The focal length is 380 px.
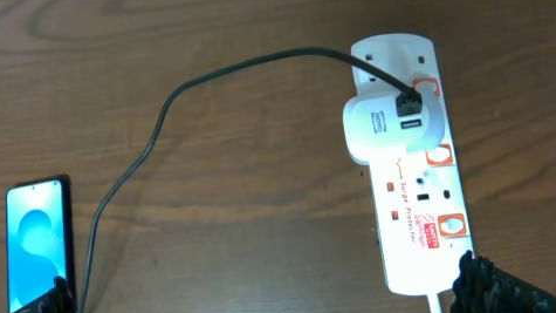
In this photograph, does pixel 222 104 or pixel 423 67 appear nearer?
pixel 423 67

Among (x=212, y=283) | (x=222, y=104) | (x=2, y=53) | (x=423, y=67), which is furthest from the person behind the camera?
(x=2, y=53)

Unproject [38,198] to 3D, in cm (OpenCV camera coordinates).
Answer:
(-24.9, 4.4, 37.5)

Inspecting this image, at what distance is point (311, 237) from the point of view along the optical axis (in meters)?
0.329

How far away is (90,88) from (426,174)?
0.340m

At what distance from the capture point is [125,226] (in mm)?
362

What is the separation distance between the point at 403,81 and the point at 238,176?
16.2 cm

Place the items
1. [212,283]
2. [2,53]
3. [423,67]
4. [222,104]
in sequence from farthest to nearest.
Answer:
1. [2,53]
2. [222,104]
3. [212,283]
4. [423,67]

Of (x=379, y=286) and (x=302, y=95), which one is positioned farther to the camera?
(x=302, y=95)

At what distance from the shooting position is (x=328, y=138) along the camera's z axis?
34.1 centimetres

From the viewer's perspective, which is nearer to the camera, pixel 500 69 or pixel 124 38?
pixel 500 69

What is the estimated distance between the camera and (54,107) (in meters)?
0.401

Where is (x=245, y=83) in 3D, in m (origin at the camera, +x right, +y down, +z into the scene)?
(-0.032, -0.069, 0.364)

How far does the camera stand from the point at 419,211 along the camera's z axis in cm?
29.3

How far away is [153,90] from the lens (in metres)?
0.381

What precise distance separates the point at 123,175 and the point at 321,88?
0.691 ft

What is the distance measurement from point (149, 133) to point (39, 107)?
0.142m

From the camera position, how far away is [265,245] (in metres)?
0.335

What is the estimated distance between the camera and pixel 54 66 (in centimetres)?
41.0

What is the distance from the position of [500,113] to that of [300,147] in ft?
0.542

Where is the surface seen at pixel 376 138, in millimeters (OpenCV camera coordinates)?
(69, -12, 276)

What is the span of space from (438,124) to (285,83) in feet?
0.467

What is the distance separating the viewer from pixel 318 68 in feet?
1.160
